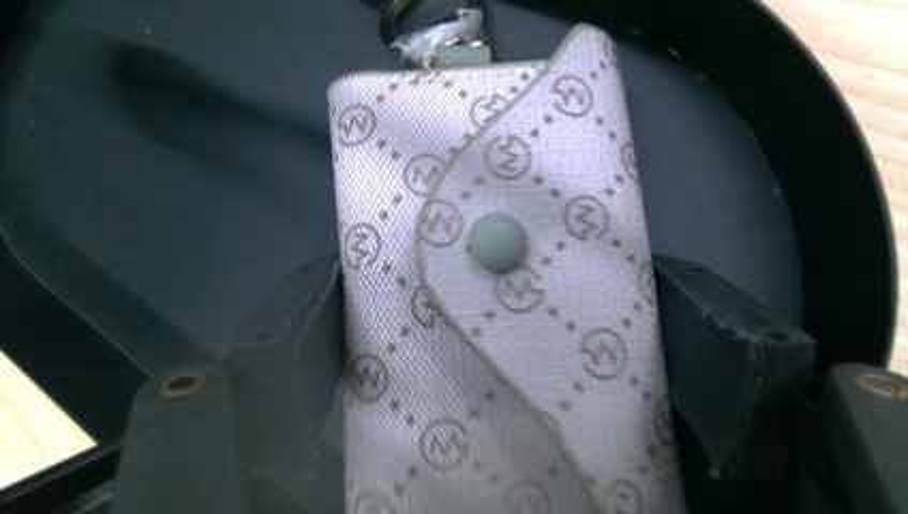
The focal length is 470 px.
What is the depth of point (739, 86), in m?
0.097
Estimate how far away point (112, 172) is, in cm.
16.3
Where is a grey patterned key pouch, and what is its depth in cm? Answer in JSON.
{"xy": [506, 401], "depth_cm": 7.7}
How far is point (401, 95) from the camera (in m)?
0.084
